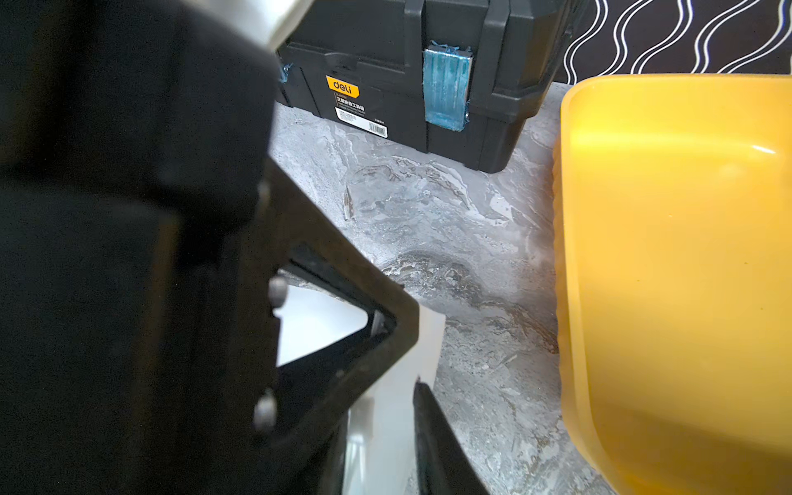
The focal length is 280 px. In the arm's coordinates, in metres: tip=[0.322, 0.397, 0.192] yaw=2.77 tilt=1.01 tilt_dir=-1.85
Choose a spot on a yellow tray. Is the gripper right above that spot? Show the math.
Yellow tray: pixel (672, 172)
Going straight down, the gripper lands at: (413, 412)
Offset right in the picture ≈ 0.306 m
Offset up in the picture ≈ 0.222 m
Picture right, in the arm's axes = (cos(yaw), sin(yaw)) = (cos(2.77), sin(2.77)) = (-0.932, 0.363)
Picture up, in the arm's axes = (-sin(yaw), cos(yaw)) = (-0.363, -0.932)
Move = offset right · picture right + offset up · picture up = 0.306 · (-0.932, 0.363) + 0.222 · (-0.363, -0.932) = (-0.366, -0.096) m
Target = tip + move = (0.322, 0.397) + (-0.366, -0.096) = (-0.044, 0.301) m
Length of the move = √((-0.366)² + (-0.096)²) = 0.378 m
Lined up (within 0.02 m)? 0.378 ≥ 0.02, so no
